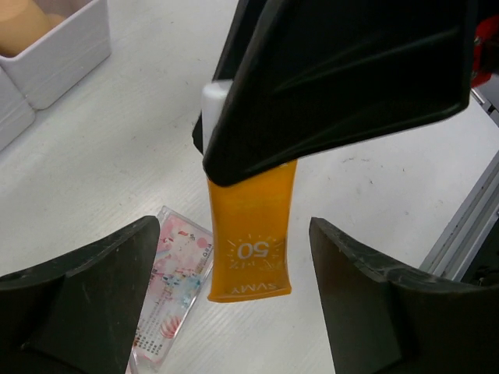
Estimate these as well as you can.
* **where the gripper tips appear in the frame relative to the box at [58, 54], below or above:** below
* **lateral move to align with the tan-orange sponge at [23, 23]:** 5.4 inches left
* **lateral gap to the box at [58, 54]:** 5.2 inches left
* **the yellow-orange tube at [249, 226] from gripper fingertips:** 1.4 inches
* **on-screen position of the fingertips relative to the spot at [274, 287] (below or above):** above
